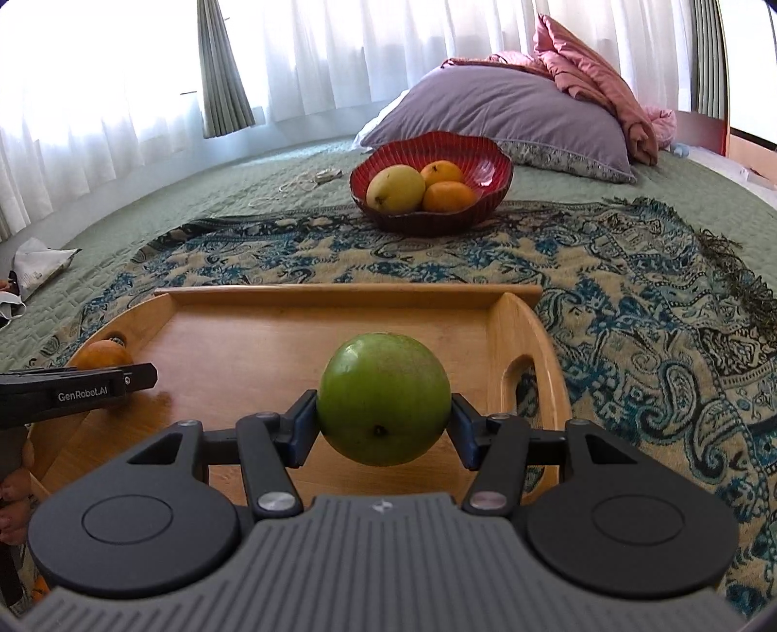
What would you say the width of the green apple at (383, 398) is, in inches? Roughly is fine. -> 2 in
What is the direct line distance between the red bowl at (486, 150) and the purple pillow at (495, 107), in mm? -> 346 mm
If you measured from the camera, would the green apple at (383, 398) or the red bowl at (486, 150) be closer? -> the green apple
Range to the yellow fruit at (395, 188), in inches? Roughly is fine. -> 16 in
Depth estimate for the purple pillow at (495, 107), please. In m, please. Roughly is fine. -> 0.70 m
